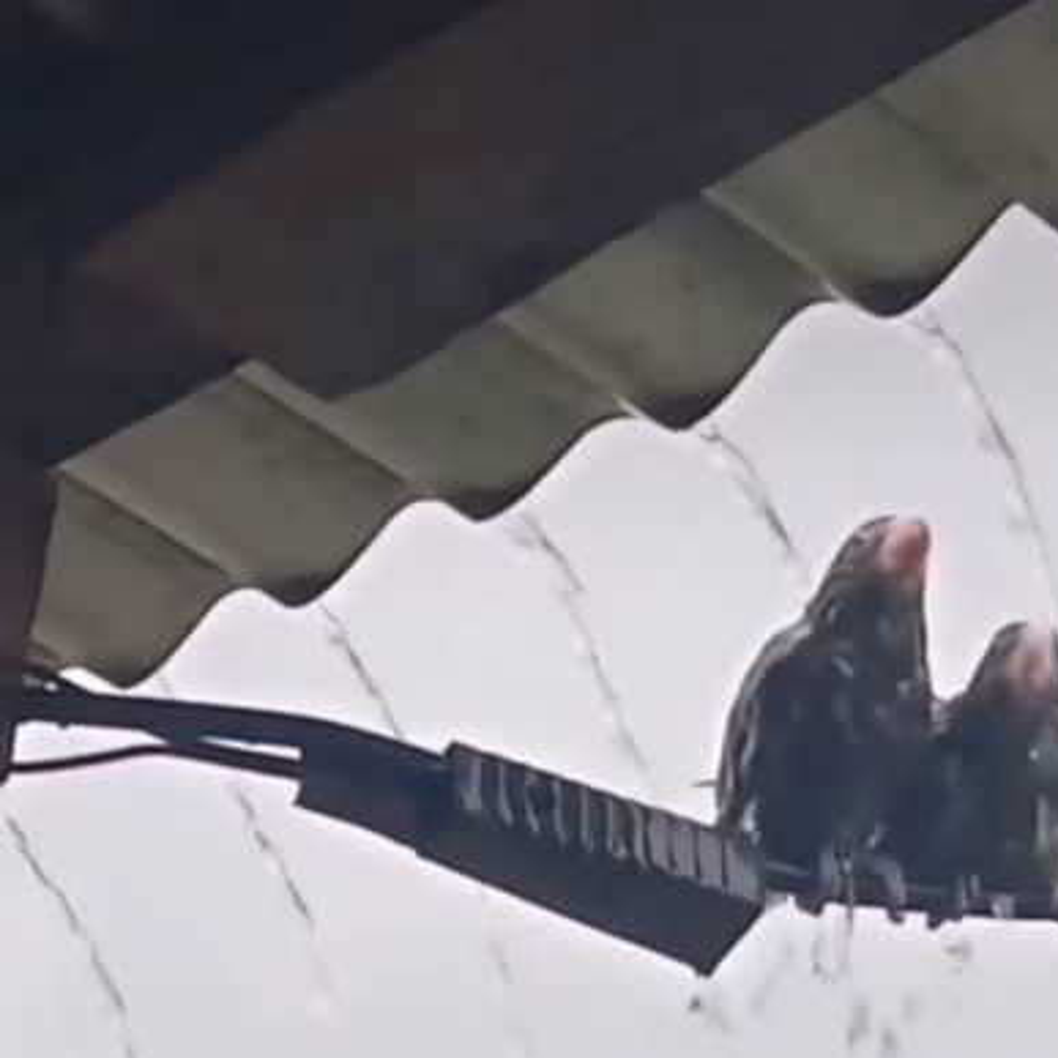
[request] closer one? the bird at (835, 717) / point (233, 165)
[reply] point (233, 165)
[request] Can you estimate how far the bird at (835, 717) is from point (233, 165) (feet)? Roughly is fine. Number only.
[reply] 3
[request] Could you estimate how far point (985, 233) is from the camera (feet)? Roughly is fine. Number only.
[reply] 7
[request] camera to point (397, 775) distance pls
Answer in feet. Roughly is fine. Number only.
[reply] 7
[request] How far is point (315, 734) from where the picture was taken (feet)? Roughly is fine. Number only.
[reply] 7
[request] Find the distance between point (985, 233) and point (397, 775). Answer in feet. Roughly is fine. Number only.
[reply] 1
